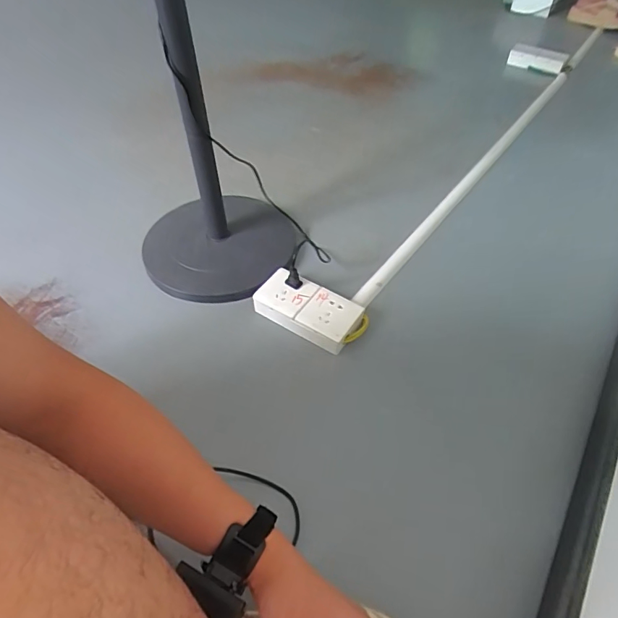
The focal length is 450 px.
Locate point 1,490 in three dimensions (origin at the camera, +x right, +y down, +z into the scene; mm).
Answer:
(-109, 64, 160)

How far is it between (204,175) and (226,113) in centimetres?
53.3

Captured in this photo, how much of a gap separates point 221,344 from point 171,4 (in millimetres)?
503

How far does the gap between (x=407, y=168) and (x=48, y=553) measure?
4.224ft

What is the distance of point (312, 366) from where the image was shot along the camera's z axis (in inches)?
29.51

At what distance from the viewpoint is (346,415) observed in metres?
0.72

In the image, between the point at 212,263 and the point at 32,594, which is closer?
the point at 32,594

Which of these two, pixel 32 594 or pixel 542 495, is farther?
pixel 542 495

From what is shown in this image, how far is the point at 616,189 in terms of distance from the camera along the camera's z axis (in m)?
1.07

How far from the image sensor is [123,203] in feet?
2.92

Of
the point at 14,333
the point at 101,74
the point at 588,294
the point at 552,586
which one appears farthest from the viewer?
the point at 588,294

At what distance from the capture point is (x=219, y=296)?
0.81 meters

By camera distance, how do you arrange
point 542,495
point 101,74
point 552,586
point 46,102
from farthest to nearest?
1. point 46,102
2. point 101,74
3. point 542,495
4. point 552,586

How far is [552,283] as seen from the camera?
0.92m

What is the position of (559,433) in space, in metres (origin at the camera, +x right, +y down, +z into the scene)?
(0.360, 0.179, 0.649)

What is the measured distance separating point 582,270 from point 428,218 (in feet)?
1.08

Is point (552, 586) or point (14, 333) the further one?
point (552, 586)

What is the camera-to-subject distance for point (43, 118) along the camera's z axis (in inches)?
31.36

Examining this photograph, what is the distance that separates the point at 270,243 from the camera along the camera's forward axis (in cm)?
84.6

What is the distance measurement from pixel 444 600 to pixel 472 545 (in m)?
0.08

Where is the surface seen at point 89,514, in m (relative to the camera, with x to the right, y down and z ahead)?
(-0.100, 0.094, 0.207)

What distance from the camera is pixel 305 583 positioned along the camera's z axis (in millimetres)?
389

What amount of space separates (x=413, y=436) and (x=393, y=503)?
0.10 m
